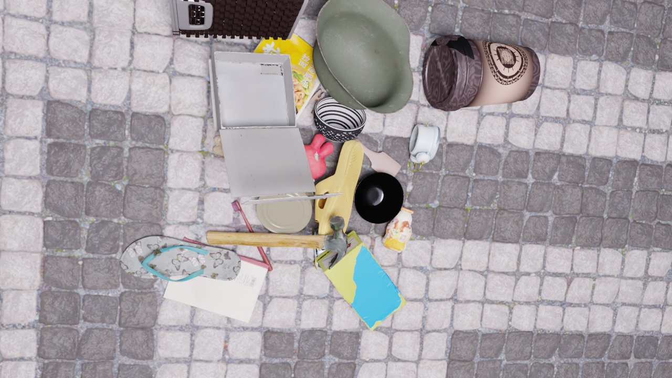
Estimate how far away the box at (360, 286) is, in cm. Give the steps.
Edge pixels: (323, 250), (379, 324)
Real size across the line of sight ≈ 22.4 cm
Apparent size = √((379 − 323)² + (324 − 250)²) = 93 px
Focal length ≈ 480 px
Distance from the camera = focal length × real size / apparent size = 480 × 22.4 / 93 = 115.6 cm
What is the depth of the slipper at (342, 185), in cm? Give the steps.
Edge pixels: (346, 141), (325, 235)
Real size across the line of sight ≈ 22.4 cm
Apparent size = √((346 − 325)² + (235 − 141)²) = 96 px
Distance from the camera = focal length × real size / apparent size = 480 × 22.4 / 96 = 112.0 cm
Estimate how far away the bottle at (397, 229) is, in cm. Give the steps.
Edge pixels: (407, 208), (391, 250)
Real size across the line of sight ≈ 11.0 cm
Apparent size = √((407 − 391)² + (250 − 208)²) = 45 px
Distance from the camera = focal length × real size / apparent size = 480 × 11.0 / 45 = 117.3 cm
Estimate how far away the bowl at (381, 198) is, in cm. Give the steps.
Edge pixels: (379, 172), (379, 223)
Real size across the line of sight ≈ 12.6 cm
Apparent size = 223 − 172 = 51 px
Distance from the camera = focal length × real size / apparent size = 480 × 12.6 / 51 = 118.6 cm
